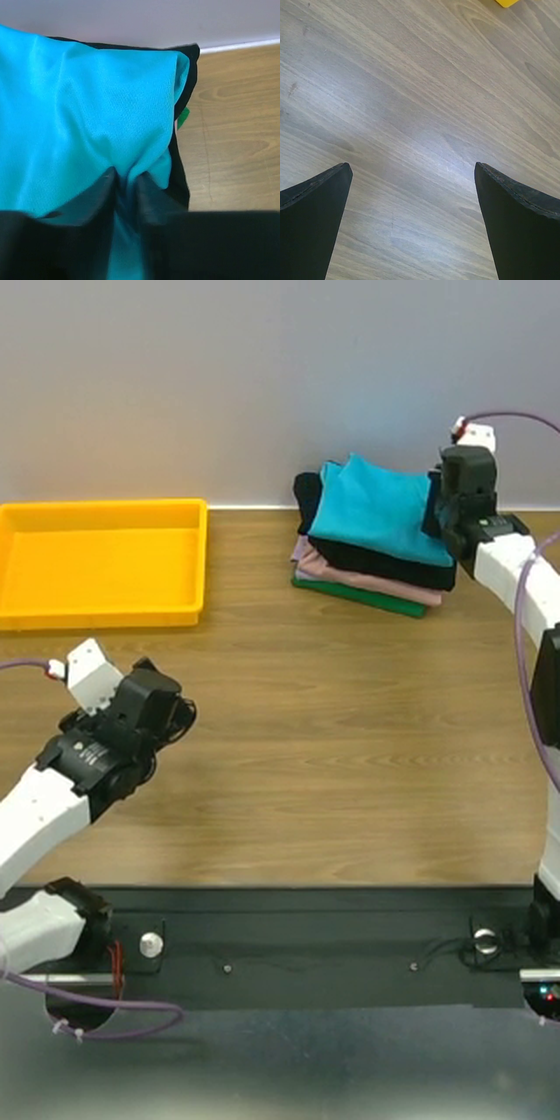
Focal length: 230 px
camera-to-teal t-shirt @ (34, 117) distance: 7 inches
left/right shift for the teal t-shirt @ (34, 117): 3 inches to the left
